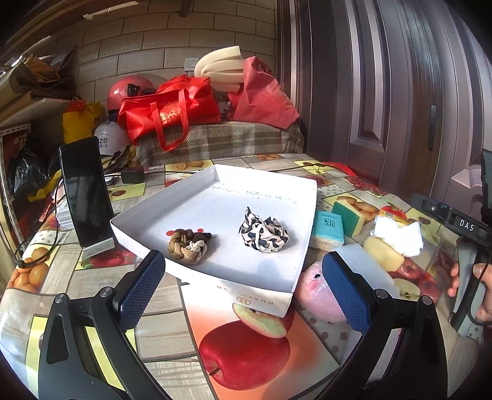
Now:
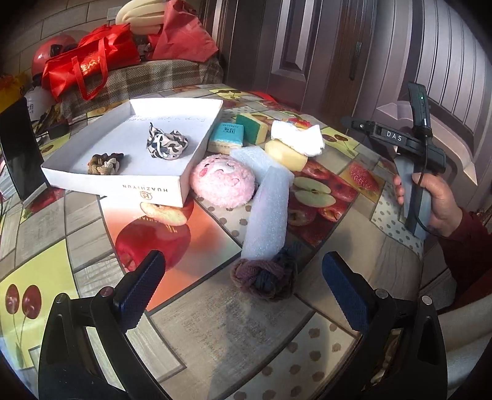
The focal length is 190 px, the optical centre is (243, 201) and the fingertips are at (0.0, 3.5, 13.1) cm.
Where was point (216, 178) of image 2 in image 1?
[329, 295]
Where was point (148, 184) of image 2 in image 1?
[251, 294]
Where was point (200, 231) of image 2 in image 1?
[300, 346]
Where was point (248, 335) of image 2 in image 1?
out of view
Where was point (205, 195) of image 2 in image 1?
[310, 308]
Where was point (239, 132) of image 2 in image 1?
[339, 225]
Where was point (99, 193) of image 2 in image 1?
[180, 277]
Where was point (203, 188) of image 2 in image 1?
[311, 302]
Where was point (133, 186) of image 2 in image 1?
[231, 291]
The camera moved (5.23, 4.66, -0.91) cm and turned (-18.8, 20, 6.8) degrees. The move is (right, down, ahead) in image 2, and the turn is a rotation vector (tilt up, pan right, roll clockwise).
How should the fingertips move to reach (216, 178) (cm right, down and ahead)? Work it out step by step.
In image 1: (329, 295)
Lens distortion: too large to triangulate
Depth by eye ≈ 18.5 cm
Right of the camera = (x - centre x) · depth / focal length = (216 - 243) · 18.5 / 190 = -2.6 cm
Down from the camera = (y - centre y) · depth / focal length = (178 - 201) · 18.5 / 190 = -2.2 cm
Offset = (right, down, depth) - fingertips = (-2.6, -2.2, 18.5) - (0.0, 3.5, 13.1) = (-2.6, -5.7, 5.4) cm
Is that point where the fingertips would close? no
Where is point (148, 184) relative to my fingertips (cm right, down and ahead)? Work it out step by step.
In image 1: (251, 294)
Lens distortion: too large to triangulate
Depth by eye ≈ 16.9 cm
Right of the camera ≈ -9.3 cm
Down from the camera ≈ -1.7 cm
Offset = (right, down, depth) - fingertips = (-9.3, -1.7, 16.9) - (0.0, 3.5, 13.1) = (-9.3, -5.2, 3.8) cm
Is that point where the fingertips would close? no
